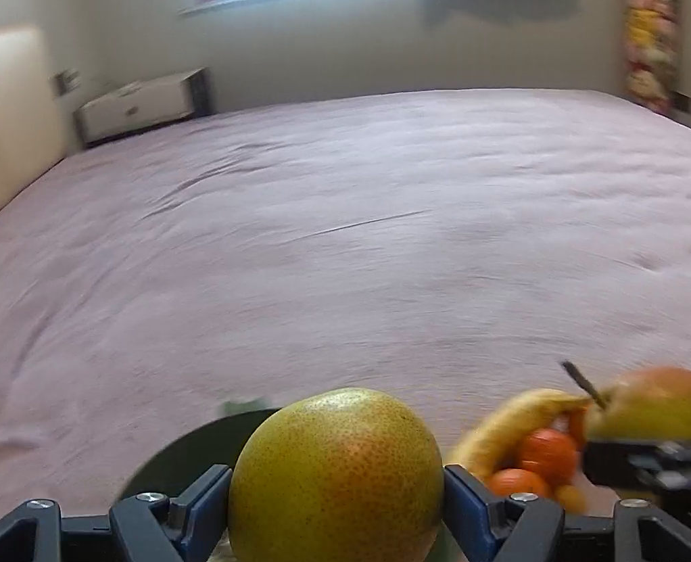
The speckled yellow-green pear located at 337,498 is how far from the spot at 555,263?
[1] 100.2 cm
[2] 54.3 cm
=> [2] 54.3 cm
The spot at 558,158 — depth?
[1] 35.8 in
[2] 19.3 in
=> [1] 35.8 in
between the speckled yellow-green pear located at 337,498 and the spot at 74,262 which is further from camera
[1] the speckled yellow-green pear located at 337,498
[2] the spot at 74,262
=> [2] the spot at 74,262
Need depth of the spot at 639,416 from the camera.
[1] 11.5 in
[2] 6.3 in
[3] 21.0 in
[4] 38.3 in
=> [2] 6.3 in
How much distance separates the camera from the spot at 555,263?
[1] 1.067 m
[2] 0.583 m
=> [2] 0.583 m
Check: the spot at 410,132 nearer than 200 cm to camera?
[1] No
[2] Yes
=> [2] Yes
